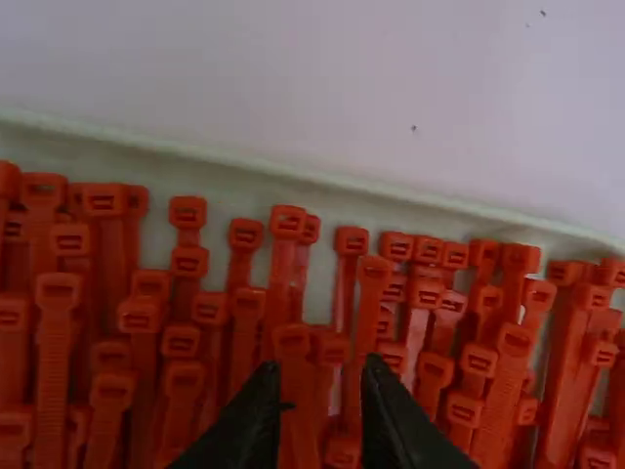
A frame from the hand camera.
distance from camera to the spot at 34,449: 9.2 centimetres
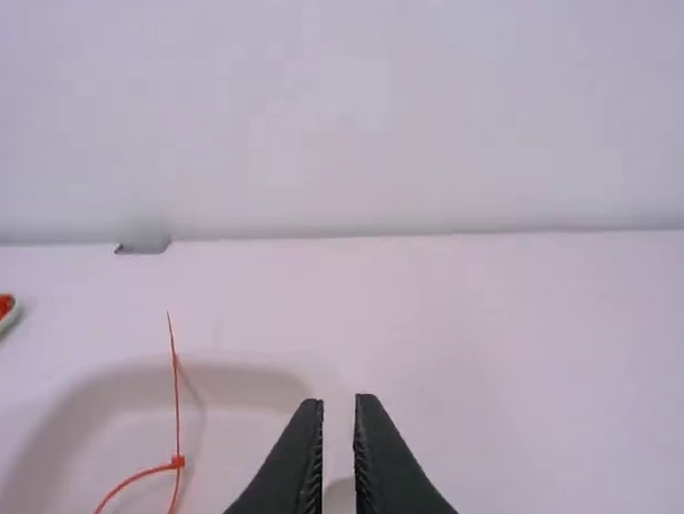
distance from camera to the spot at 418,267: 51.6 centimetres
